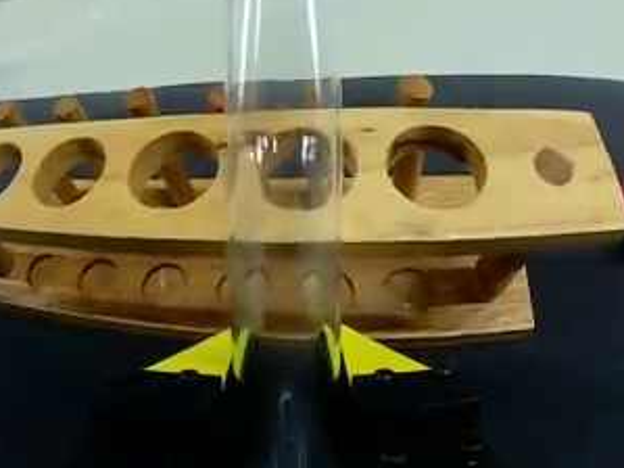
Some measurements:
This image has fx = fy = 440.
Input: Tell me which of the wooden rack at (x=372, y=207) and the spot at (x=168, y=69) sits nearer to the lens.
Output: the wooden rack at (x=372, y=207)
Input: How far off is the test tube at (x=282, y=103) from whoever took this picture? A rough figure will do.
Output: 87 millimetres
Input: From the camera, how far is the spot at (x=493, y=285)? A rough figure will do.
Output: 142 millimetres
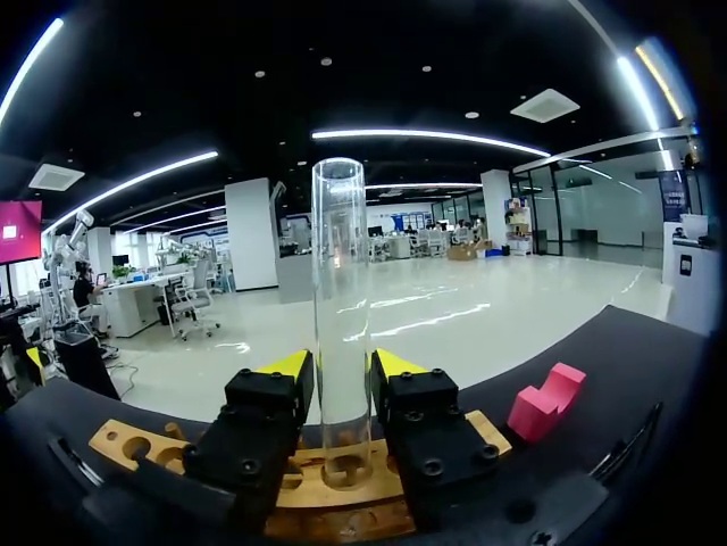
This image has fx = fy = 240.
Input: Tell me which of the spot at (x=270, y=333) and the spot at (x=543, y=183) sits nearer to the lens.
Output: the spot at (x=270, y=333)
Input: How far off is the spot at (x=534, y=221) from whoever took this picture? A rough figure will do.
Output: 4665 millimetres
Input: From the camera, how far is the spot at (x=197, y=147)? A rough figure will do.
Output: 2847 millimetres
